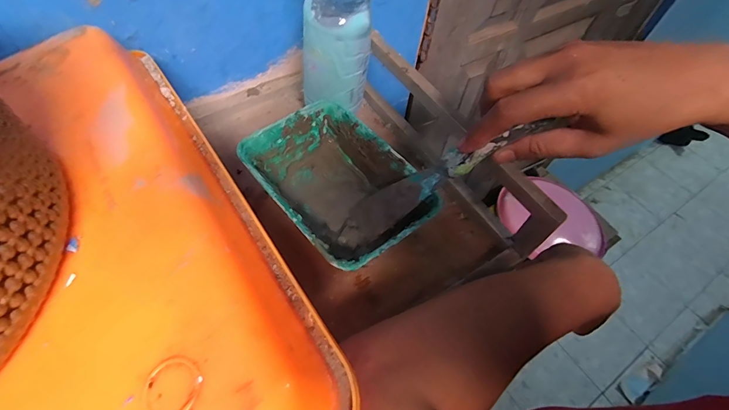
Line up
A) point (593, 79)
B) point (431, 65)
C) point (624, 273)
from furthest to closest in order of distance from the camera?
point (624, 273) > point (431, 65) > point (593, 79)

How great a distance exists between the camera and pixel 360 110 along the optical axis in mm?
431

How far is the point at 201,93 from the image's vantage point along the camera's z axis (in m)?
0.386

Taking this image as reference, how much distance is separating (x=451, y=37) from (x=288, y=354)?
566 millimetres

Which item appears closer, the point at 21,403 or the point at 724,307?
the point at 21,403

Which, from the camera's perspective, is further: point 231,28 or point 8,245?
point 231,28

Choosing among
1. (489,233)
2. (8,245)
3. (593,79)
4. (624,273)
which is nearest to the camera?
(8,245)

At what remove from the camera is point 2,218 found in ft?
0.435

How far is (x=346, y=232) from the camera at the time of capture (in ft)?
1.047

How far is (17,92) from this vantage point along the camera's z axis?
233mm

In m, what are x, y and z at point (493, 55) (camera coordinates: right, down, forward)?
(0.241, -0.281, 0.681)

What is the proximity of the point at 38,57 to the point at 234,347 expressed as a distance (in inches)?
10.23

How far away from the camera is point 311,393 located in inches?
5.87

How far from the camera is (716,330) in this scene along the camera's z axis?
1.745m

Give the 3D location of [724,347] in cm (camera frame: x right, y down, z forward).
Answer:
(167.2, 66.2, 168.4)

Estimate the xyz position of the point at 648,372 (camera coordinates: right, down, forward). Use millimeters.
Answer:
(1390, 819, 1777)

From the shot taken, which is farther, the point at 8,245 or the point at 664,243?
the point at 664,243

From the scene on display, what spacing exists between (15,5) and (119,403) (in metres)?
0.295

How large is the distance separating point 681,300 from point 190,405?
2603 mm

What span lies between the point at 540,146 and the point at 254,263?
0.212 m

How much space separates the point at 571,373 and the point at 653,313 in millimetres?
625

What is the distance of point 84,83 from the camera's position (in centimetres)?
23.3

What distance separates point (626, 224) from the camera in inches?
84.87
